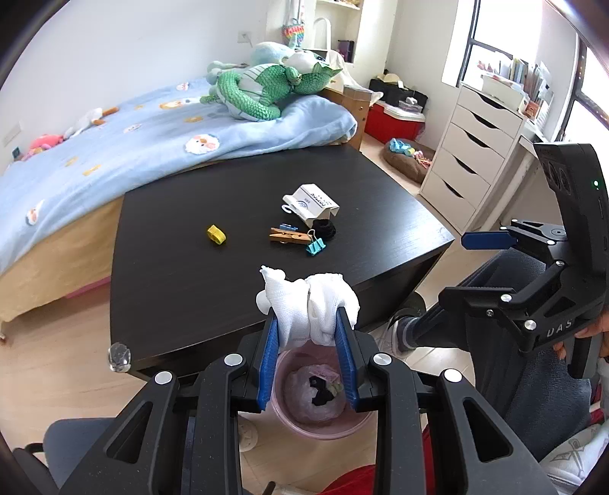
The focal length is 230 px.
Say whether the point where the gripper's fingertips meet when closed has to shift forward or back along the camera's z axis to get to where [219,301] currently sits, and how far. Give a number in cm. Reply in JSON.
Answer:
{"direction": "forward", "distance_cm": 14.1}

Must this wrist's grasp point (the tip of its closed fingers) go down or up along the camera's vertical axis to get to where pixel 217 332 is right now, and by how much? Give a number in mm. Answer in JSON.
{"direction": "down", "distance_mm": 51}

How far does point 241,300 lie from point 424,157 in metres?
1.539

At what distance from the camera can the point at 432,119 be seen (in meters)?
1.374

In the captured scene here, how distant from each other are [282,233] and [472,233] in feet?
0.810

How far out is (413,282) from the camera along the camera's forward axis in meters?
0.510

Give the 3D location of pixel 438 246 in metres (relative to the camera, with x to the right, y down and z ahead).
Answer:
(0.233, -0.022, 0.371)

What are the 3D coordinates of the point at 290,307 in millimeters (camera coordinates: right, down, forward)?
(-8, 23, 110)

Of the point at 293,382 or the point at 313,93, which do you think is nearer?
the point at 293,382

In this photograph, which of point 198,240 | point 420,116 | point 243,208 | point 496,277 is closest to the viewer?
point 496,277

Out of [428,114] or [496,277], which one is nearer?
[496,277]

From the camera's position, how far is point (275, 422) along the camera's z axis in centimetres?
48.3

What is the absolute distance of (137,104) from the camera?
34.22 inches

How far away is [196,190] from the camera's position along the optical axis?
410 mm

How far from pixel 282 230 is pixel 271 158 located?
26.2cm

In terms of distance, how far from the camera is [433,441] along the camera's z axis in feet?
0.170

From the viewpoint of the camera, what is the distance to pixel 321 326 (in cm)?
11.1

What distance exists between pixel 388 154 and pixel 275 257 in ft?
4.417

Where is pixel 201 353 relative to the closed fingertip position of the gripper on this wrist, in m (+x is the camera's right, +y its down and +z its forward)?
(-0.132, 0.083, 0.122)

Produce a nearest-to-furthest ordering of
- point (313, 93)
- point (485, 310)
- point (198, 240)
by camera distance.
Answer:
point (485, 310) → point (198, 240) → point (313, 93)

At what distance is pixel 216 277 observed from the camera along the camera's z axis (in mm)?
293

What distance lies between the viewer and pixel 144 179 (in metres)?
0.411

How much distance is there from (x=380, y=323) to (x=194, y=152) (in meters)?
0.682

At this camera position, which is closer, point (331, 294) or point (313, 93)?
point (331, 294)

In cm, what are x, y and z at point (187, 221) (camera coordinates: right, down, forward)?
(-20.1, -6.3, 35.5)

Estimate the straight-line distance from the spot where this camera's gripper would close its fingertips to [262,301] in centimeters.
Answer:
3.5

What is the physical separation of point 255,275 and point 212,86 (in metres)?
0.709
